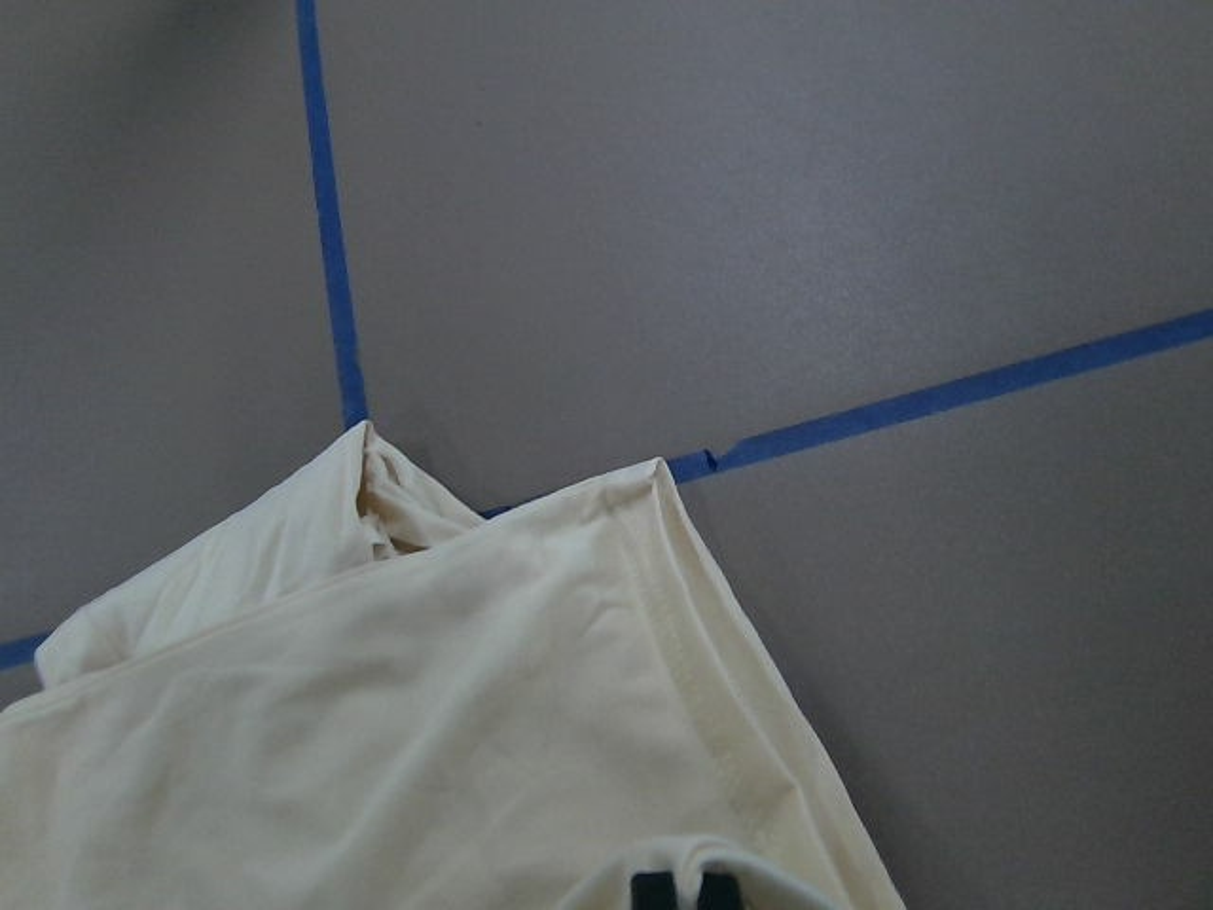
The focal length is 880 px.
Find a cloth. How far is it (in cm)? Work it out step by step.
Location: (524, 709)
Edge pixels: (42, 668), (774, 668)
Span in pixels = 774 - 42 = 732 px
Physical span ≈ 24.9 cm
Depth = focal length · physical span / span in pixels = 880 · 24.9 / 732 = 29.9 cm
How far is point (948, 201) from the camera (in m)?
0.340
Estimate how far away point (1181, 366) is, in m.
0.300
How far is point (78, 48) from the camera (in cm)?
46.0
